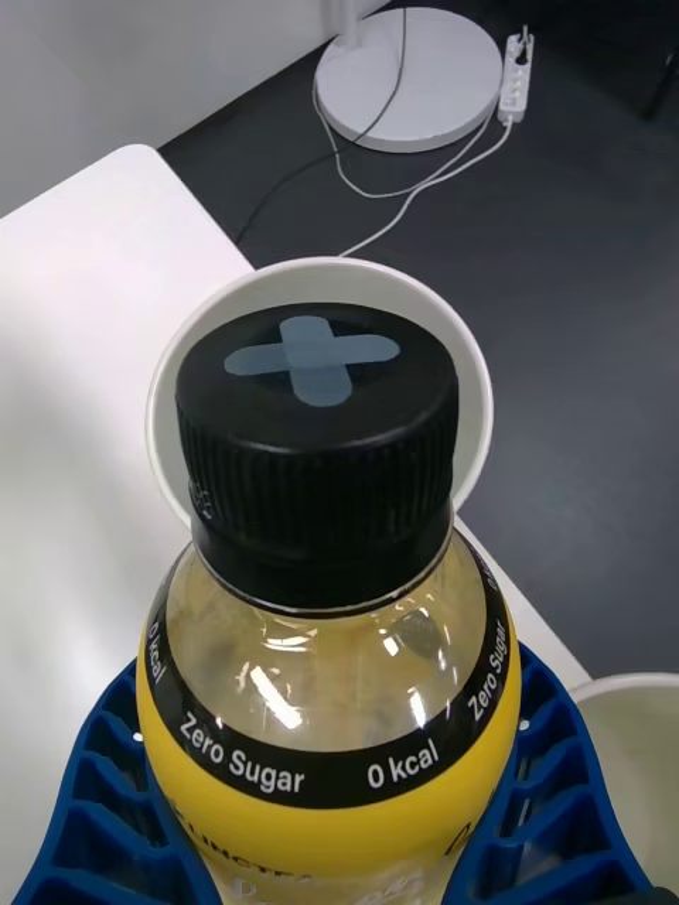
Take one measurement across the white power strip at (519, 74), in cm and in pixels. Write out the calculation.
True size ≈ 8.0 cm
Edge pixels: (503, 73), (530, 76)
Size in the image = √((530 - 503)² + (76 - 73)²) = 27 px
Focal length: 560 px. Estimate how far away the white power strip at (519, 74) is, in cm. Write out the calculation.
Distance from the camera = focal length × true size / size in the image = 560 × 8.0 / 27 = 165.9 cm
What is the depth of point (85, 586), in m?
0.544
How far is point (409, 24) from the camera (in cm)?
176.2
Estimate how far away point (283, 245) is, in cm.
156.6
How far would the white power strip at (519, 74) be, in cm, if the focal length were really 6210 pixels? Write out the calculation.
Distance from the camera = focal length × true size / size in the image = 6210 × 8.0 / 27 = 1840.0 cm
